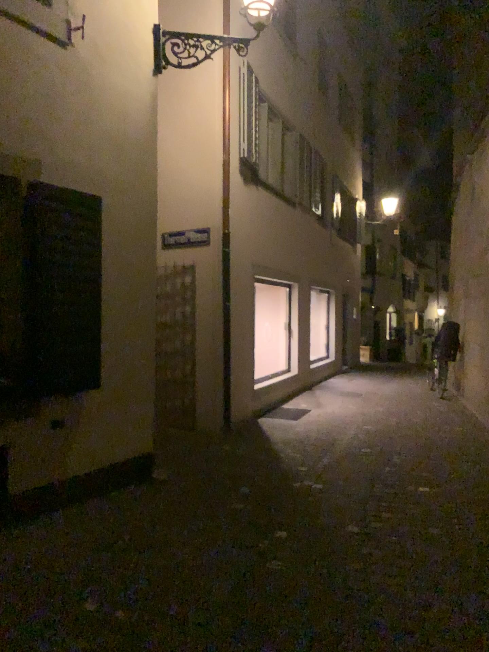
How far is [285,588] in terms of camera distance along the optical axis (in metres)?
3.09

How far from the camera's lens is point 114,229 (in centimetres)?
463

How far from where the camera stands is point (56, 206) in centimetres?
392

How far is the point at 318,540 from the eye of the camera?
3682 millimetres

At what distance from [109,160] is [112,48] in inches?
37.5

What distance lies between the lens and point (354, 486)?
479 centimetres

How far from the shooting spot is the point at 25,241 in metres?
3.88

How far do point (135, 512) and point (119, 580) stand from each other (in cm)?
97

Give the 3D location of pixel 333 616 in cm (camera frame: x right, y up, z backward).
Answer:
(46, -152, -279)

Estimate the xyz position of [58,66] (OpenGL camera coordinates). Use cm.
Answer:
(-137, 187, -404)

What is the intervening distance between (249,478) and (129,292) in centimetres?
198

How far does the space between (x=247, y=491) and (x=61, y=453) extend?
155 cm

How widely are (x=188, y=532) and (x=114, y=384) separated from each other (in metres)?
1.46

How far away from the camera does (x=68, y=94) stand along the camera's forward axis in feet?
13.6

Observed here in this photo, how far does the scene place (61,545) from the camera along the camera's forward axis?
350cm

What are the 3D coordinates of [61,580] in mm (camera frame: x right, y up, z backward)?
(-1033, -1484, -3096)

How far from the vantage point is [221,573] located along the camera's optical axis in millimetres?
3268

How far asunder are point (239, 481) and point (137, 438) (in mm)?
991
